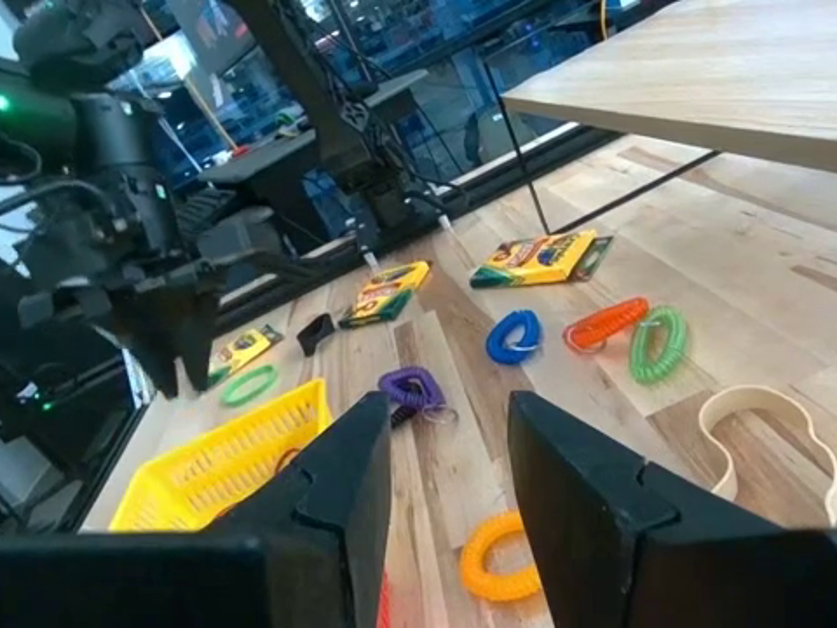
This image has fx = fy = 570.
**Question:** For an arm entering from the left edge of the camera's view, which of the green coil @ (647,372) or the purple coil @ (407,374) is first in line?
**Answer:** The purple coil

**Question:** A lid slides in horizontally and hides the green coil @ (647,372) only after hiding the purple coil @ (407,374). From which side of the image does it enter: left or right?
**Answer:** Left

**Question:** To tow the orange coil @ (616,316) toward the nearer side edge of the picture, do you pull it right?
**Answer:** Yes

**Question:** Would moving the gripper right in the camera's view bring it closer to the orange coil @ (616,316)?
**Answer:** Yes

